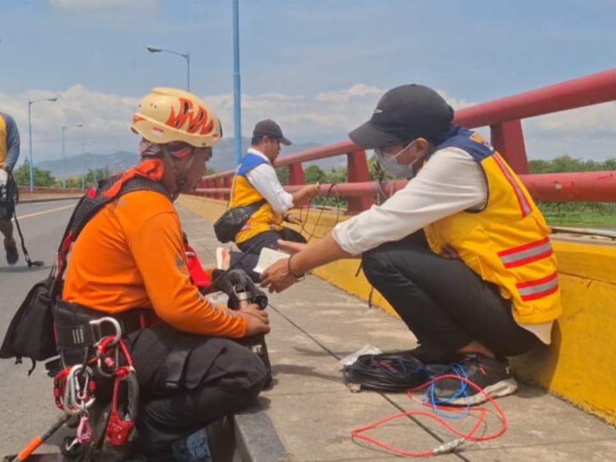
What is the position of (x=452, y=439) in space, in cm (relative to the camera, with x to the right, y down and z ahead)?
(53, 77, 266)

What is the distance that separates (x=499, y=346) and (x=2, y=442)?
2.24 m

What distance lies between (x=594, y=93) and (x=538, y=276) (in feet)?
2.61

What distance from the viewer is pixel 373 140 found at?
3.33 metres

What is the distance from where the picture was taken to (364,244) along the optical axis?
3.18 meters

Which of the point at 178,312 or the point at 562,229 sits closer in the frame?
the point at 178,312

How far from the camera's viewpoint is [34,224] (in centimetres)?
1858

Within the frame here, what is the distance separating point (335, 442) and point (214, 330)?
0.69 meters

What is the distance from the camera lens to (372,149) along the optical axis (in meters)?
3.40

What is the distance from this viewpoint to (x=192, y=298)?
284cm

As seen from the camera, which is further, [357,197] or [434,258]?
[357,197]

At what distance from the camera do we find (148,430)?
2.96 m

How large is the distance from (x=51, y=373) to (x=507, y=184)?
2109mm

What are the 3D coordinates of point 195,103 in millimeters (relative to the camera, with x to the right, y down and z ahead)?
(-489, -553, 3141)

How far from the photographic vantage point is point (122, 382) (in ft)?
9.08

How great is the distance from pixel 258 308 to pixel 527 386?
50.6 inches

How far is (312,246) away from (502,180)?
0.91 metres

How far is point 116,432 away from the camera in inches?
106

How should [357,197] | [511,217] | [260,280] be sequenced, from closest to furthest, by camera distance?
[511,217]
[260,280]
[357,197]

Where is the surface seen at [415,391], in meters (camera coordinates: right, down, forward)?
(0.49, 0.73, 3.29)

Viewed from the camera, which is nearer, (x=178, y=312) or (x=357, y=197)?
(x=178, y=312)

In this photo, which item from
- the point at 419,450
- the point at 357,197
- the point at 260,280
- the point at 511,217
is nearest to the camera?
the point at 419,450

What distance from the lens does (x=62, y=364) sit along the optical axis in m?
2.95
